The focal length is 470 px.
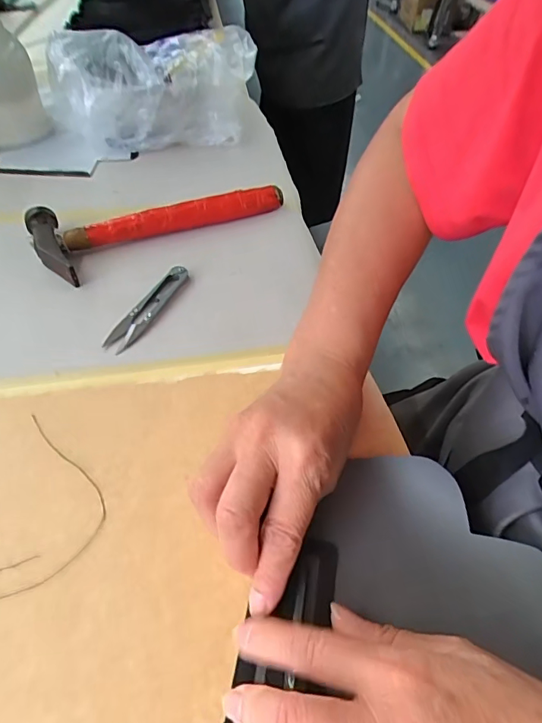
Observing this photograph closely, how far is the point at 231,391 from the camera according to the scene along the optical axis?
0.339 m

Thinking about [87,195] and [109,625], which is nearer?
[109,625]

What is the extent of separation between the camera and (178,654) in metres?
0.235

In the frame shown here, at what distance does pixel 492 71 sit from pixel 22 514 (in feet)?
1.229

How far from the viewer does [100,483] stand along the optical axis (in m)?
0.291

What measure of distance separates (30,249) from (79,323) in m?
0.103

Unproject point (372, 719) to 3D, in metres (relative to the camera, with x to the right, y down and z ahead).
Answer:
(0.038, 0.136, 0.177)

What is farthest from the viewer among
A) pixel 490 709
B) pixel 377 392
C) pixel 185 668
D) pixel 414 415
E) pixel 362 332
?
pixel 414 415

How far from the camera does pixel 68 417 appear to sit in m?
0.320

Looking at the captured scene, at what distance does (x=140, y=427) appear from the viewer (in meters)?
0.318

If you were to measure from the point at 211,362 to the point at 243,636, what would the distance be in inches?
7.30

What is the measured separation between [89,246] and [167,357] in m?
0.156

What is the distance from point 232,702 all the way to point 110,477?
0.465 feet

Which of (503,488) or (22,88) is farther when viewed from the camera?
(22,88)

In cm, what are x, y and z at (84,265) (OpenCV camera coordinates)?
(-16.8, -8.6, 41.9)

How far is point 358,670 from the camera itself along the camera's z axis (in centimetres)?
19.3

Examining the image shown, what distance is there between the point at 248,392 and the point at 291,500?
11.8 centimetres

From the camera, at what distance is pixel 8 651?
0.231 metres

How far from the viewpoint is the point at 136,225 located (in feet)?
1.432

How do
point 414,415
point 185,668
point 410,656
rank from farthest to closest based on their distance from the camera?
point 414,415 → point 185,668 → point 410,656

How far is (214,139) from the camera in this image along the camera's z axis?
565mm

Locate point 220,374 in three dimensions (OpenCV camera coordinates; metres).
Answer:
(-0.038, 0.010, 0.348)

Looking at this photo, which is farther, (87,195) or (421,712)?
(87,195)
